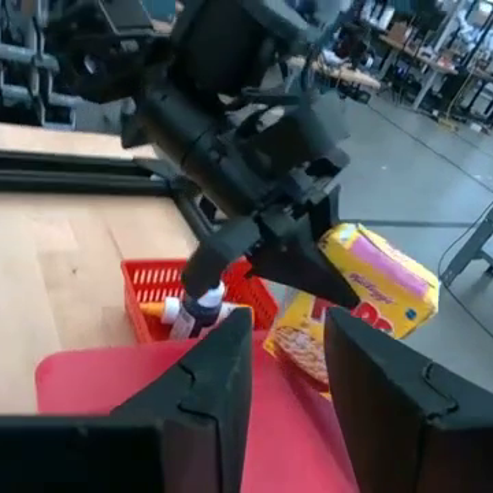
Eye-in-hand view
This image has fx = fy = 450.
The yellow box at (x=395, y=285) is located 199 mm from the end effector's fingertips.
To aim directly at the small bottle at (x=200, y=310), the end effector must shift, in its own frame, down.
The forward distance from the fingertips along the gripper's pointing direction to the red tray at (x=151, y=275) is 319 mm.
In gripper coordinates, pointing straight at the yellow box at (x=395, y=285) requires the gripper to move down.
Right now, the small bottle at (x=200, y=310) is 281 mm from the gripper tips.
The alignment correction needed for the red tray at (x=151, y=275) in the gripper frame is 105 mm left and 130 mm down.
